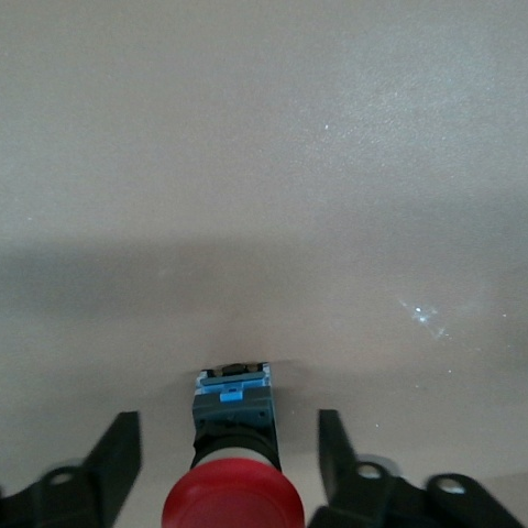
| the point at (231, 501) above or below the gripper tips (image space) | below |
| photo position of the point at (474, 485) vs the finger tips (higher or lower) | lower |
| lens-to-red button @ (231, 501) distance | 11 cm |
